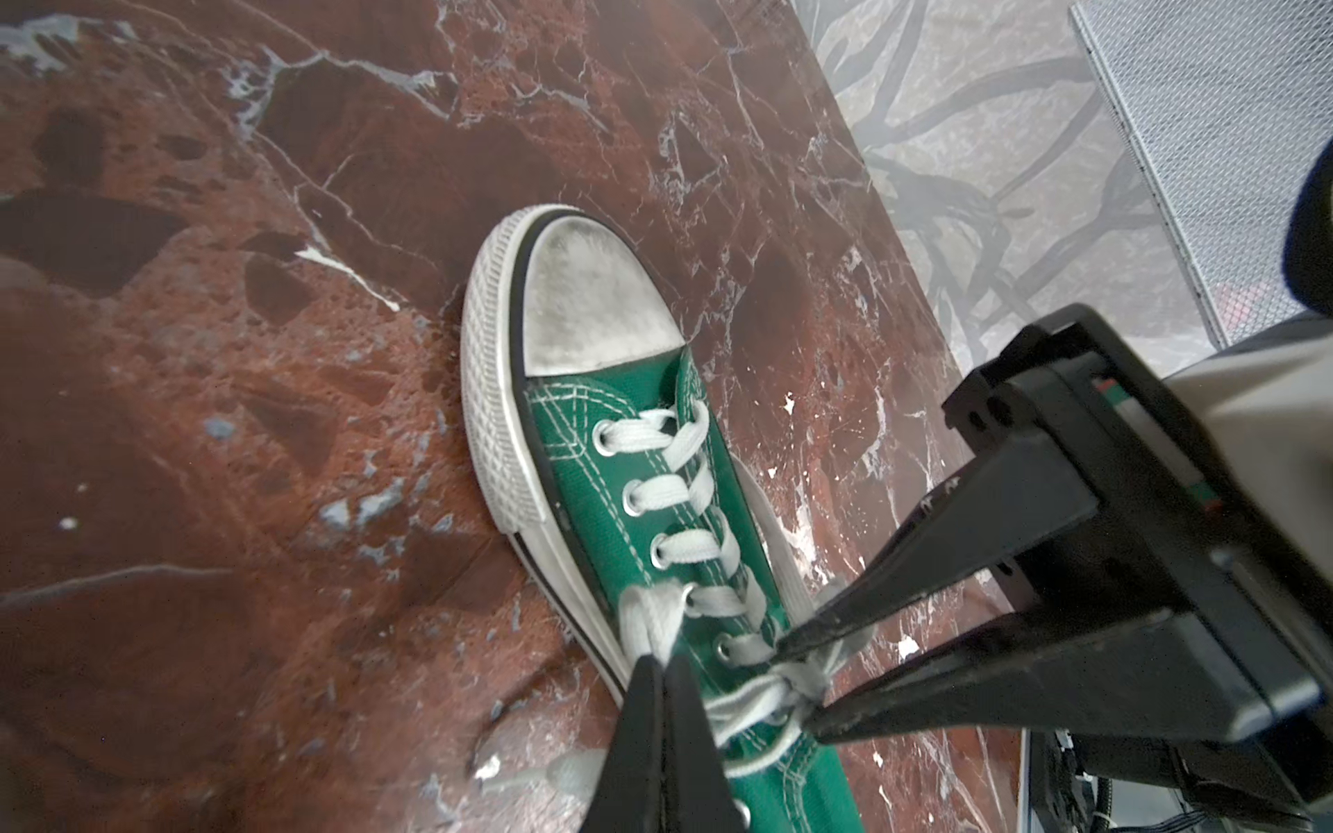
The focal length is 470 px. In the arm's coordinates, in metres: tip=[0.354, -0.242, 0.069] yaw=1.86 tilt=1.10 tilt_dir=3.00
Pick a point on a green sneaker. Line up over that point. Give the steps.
Green sneaker: at (622, 498)
Where the gripper would land: (525, 683)
Offset right in the picture ≈ 0.003 m
Offset up in the picture ≈ 0.043 m
Picture right, in the arm's axes = (cos(yaw), sin(yaw)) = (cos(1.86), sin(1.86)) = (-0.285, 0.958)
Picture up, in the arm's axes = (-sin(yaw), cos(yaw)) = (-0.958, -0.285)
Move = offset right * picture right + offset up * picture up = 0.003 * (-0.285, 0.958) + 0.043 * (-0.958, -0.285) = (-0.042, -0.009) m
New position = tip + move = (0.354, -0.242) + (-0.042, -0.009) = (0.312, -0.251) m
Length of the move = sqrt((-0.042)^2 + (-0.009)^2) = 0.043 m
Lined up to begin with (within 0.02 m)? 0.043 >= 0.02, so no
